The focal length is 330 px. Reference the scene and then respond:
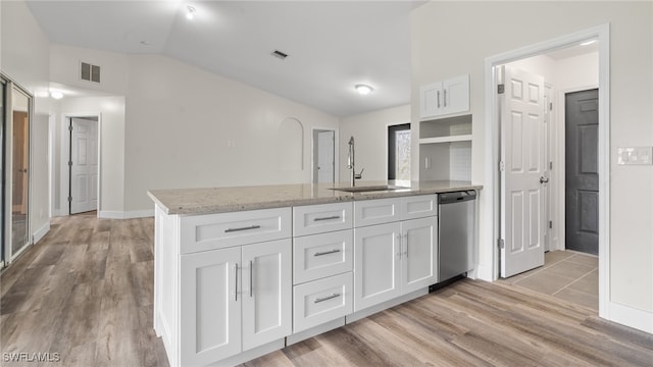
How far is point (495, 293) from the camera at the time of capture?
2711 mm

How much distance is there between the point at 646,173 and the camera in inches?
81.4

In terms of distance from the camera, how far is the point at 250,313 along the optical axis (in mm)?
1681

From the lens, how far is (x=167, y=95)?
629 cm

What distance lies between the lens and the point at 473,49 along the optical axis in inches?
119

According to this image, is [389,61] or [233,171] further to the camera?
[233,171]

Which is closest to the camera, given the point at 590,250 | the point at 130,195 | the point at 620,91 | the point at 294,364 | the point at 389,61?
the point at 294,364

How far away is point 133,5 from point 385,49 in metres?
3.37

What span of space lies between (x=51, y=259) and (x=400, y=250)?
3.75 m

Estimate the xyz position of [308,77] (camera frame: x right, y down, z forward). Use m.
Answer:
(-0.33, -1.93, 6.05)

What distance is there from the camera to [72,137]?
6.71 m

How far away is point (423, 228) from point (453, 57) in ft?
5.78

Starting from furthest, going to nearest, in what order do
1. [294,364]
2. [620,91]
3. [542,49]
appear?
[542,49], [620,91], [294,364]

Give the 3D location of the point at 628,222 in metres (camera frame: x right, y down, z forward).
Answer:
(1.95, 0.25, 2.15)

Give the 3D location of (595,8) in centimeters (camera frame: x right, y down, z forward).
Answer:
(182, -119, 225)

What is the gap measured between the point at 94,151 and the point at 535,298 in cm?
830

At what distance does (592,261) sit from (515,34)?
2.63m

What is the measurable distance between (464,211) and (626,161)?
1.14 m

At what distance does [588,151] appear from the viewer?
392 centimetres

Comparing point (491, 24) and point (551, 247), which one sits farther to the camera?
point (551, 247)

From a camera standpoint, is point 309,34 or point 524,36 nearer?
point 524,36

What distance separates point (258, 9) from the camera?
161 inches

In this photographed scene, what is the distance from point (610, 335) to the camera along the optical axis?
2035 millimetres
